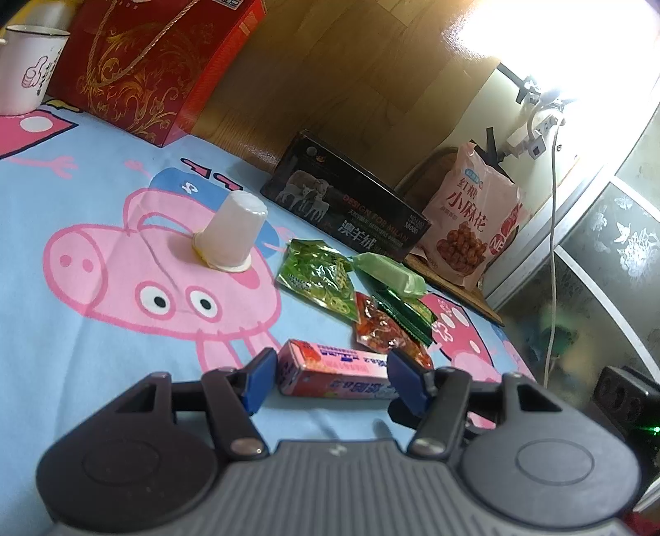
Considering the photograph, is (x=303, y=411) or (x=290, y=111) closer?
(x=303, y=411)

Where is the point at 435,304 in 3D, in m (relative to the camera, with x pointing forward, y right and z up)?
(0.425, 0.140, -0.030)

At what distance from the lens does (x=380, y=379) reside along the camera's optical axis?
0.176 meters

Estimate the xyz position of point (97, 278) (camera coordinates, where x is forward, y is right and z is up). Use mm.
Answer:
(122, -123, 3)

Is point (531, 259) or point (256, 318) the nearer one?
point (256, 318)

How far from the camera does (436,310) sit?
0.407 meters

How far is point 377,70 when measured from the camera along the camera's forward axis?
0.373 metres

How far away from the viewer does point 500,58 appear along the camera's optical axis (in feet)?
1.272

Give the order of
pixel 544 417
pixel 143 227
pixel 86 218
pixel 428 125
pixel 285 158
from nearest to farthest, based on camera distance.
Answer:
pixel 544 417 < pixel 86 218 < pixel 143 227 < pixel 285 158 < pixel 428 125

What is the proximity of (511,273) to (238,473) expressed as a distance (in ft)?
2.806

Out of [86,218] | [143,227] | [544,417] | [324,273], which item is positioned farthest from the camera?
[324,273]

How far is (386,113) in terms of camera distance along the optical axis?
0.424m

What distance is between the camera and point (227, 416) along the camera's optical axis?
7.0cm

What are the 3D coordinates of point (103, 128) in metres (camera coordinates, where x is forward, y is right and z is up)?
(0.216, -0.241, 0.160)

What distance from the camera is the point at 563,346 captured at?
1.983 ft

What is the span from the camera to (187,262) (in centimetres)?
17.7

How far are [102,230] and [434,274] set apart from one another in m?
0.499

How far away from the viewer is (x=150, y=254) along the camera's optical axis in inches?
6.28

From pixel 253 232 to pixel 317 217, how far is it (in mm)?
171

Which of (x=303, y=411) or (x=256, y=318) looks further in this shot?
(x=256, y=318)

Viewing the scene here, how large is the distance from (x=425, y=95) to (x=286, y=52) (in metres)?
0.224

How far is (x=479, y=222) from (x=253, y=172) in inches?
15.71

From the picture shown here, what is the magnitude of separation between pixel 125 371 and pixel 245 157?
386 mm
